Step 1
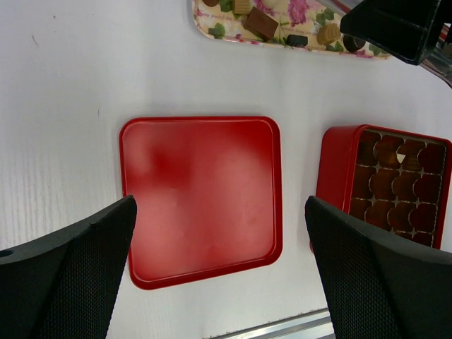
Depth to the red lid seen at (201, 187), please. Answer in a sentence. It's 31.8 cm away.
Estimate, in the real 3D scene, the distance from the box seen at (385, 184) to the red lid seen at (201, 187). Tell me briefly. Just about 23.9 cm.
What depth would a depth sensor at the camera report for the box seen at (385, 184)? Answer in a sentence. I'd estimate 35.9 cm.
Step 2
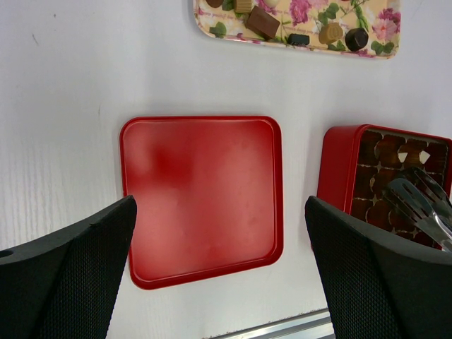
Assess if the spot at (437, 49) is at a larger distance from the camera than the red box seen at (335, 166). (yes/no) yes
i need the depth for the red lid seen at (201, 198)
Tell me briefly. Maybe 31.9 cm.
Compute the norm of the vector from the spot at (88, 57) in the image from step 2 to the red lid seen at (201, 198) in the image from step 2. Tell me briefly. Looks like 18.4 cm.
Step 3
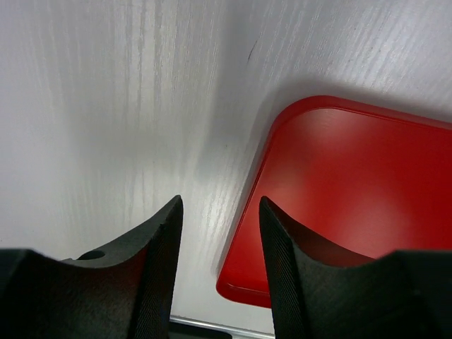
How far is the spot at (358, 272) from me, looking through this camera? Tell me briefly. Depth: 4.3 cm.
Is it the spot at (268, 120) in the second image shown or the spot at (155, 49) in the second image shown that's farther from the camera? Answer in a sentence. That's the spot at (268, 120) in the second image shown.
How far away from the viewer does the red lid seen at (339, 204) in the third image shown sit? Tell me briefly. Estimated at 16.7 cm.
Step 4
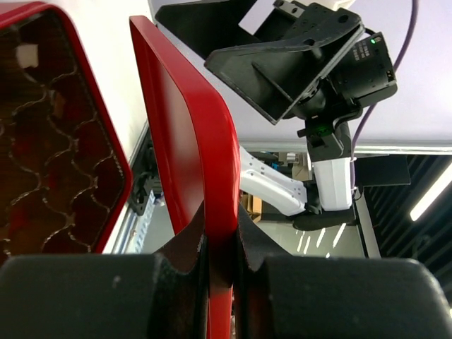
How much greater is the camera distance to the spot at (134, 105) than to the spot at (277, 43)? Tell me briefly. About 24.2 cm.
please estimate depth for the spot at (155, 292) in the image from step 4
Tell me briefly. About 3.2 cm from the camera.
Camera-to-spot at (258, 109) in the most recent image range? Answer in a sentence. It's roughly 22.8 cm from the lens.
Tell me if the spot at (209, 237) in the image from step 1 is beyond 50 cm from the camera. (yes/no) no
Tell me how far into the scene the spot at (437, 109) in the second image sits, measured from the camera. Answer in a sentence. The depth is 44.6 cm.
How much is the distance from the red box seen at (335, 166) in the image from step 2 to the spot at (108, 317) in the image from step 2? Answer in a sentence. It comes to 30.7 cm.
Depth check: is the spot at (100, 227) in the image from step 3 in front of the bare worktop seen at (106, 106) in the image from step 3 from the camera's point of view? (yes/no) no
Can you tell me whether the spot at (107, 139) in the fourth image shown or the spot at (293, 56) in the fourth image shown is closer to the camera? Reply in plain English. The spot at (293, 56) in the fourth image shown, it seems.
